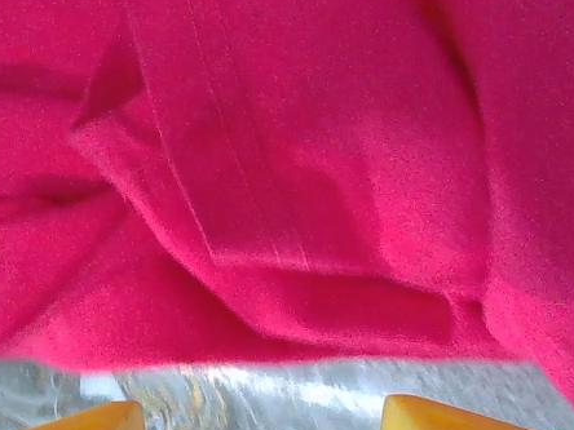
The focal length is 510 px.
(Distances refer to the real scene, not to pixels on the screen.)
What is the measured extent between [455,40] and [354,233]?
5.1cm

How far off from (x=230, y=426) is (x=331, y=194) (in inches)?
4.36

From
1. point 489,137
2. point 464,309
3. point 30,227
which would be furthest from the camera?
point 30,227

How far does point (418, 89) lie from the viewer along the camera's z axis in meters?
0.118

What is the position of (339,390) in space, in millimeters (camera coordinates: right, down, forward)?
(18, 62, 176)

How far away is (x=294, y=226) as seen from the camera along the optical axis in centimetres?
12.7

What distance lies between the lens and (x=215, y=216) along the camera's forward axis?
0.405 ft

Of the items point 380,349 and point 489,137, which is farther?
point 380,349

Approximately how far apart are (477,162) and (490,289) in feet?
0.104

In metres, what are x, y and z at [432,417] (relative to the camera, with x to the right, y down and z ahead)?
(0.023, 0.033, 0.081)

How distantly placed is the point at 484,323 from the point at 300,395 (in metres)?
0.074

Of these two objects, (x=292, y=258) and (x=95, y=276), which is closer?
(x=292, y=258)

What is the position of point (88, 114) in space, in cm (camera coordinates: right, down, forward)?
(-5.4, -2.7, 13.4)

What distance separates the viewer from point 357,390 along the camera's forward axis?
17.5 centimetres

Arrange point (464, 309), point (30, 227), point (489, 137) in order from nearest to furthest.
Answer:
point (489, 137), point (464, 309), point (30, 227)

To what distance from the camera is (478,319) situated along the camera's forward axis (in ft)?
0.452

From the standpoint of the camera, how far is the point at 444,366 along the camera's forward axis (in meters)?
0.166

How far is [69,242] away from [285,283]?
0.075m

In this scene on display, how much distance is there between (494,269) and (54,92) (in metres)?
0.147

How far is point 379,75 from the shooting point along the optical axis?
120 millimetres

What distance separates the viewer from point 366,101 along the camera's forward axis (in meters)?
0.120

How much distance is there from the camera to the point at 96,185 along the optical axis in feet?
0.565

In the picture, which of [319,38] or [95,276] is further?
[95,276]
